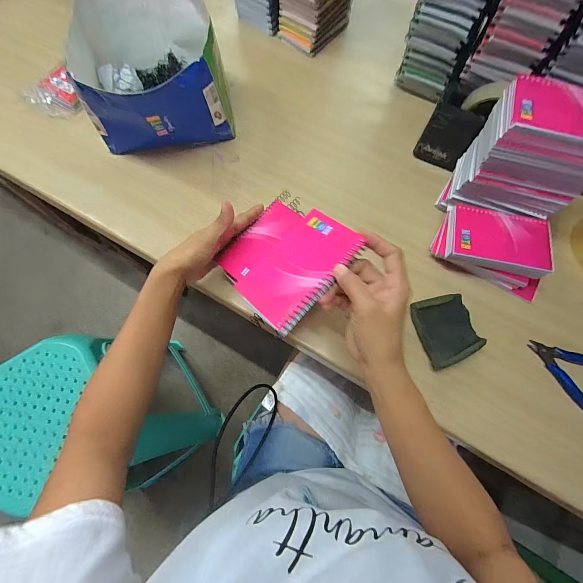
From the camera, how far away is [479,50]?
1.528 ft

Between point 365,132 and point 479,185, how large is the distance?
240 mm

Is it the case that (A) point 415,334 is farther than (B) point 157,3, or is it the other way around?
(B) point 157,3

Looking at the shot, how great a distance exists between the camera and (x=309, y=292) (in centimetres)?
29.6

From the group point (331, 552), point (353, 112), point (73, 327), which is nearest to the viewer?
point (331, 552)

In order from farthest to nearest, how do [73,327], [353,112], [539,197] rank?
[73,327]
[353,112]
[539,197]

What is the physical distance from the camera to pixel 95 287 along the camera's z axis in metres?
1.41

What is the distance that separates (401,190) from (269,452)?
1.668ft

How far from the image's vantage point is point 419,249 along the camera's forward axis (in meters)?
0.47

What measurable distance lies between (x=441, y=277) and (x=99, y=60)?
687 mm

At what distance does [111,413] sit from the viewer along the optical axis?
31.2 cm

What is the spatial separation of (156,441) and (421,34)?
1.44m

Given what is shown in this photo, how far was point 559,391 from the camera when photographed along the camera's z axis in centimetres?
40.8

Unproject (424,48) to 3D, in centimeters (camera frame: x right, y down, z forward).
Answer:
(22.9, -41.7, 50.9)

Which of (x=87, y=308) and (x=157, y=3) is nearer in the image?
(x=157, y=3)

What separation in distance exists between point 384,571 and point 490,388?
0.975 feet

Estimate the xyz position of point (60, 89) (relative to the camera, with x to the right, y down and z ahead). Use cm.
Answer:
(-41.8, -36.5, 53.6)

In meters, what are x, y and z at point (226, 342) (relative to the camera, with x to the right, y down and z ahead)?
(-0.304, 0.237, 1.387)

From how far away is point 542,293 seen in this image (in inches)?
17.38

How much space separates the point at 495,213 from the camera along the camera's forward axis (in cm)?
42.8

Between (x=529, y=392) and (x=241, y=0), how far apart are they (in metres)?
0.89

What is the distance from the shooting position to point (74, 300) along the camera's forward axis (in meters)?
1.38

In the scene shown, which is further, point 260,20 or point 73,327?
point 73,327
